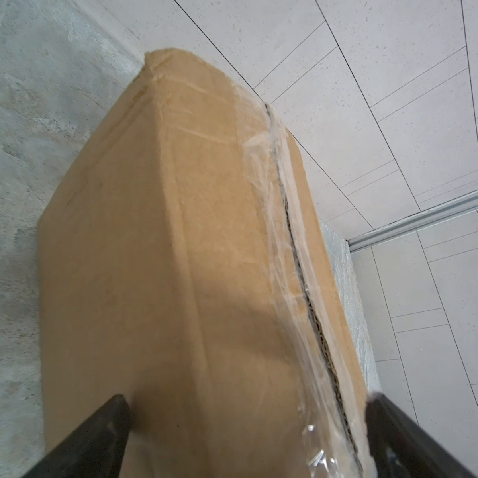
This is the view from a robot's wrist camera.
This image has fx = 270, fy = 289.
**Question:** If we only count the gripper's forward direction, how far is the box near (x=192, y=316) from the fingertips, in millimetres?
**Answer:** 5 millimetres

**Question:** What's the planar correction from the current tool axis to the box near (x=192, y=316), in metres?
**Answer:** 0.016 metres left; 0.035 metres up

